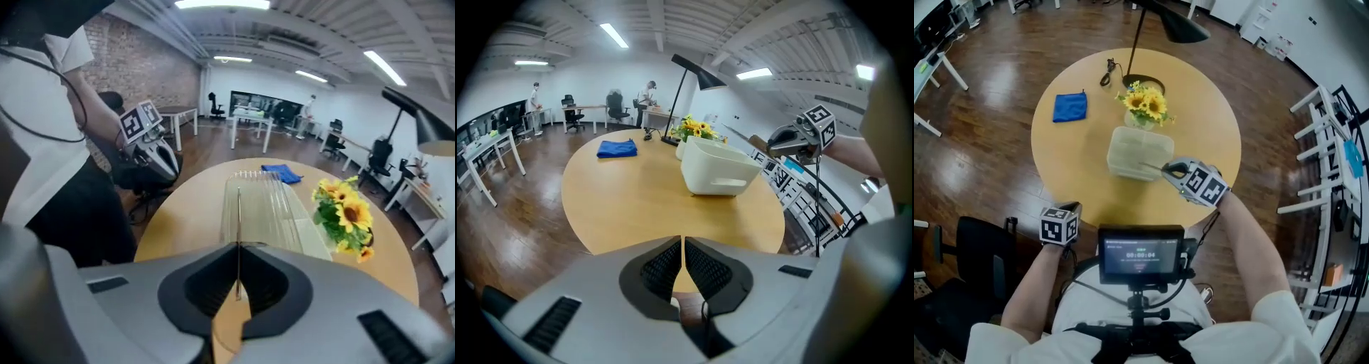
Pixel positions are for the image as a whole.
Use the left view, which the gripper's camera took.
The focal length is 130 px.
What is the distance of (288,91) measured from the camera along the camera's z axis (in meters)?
4.341

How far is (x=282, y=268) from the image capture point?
58mm

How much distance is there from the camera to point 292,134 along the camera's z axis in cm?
447.0

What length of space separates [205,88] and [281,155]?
4712mm

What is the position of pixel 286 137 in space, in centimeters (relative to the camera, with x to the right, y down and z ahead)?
(204.9, -156.5, 399.6)

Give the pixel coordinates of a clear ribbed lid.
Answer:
(258,207)

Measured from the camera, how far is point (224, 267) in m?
0.083

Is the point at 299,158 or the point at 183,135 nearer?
the point at 299,158

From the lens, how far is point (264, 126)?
175.16 inches

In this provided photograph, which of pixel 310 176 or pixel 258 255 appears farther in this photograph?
pixel 310 176

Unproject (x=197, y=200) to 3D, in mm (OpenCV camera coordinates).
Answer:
(-92, 55, 376)

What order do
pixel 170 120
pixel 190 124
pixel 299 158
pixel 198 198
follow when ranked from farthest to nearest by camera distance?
pixel 190 124 > pixel 170 120 > pixel 299 158 > pixel 198 198

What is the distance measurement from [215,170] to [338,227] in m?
0.448

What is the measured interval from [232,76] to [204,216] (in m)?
6.200

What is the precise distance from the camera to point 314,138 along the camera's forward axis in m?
4.523

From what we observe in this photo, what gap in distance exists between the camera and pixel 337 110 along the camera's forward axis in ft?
10.686

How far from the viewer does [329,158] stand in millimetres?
2998

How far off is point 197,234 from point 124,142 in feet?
0.897
